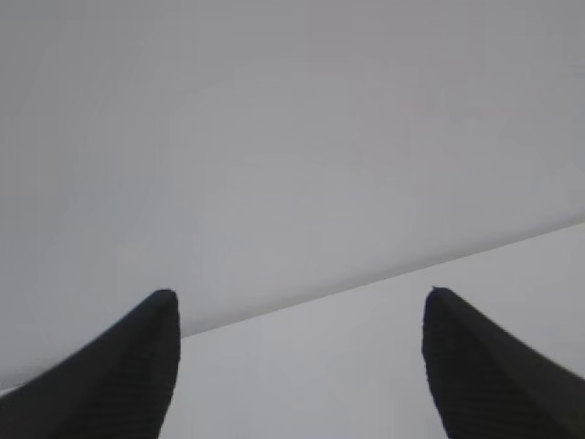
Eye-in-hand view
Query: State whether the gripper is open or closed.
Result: Open
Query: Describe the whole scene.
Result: Two plain, pale grey surfaces fill the view, meeting along a slanted line that rises toward the right. Two dark gripper fingers reach in from the lower left and lower right corners. No loose objects can be seen.
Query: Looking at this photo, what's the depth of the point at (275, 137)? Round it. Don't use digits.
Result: forty-six centimetres
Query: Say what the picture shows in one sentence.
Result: Two dark gripper fingers are seen against plain, pale grey surfaces that meet along a diagonal edge.
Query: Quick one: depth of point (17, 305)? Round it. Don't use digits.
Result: forty-five centimetres
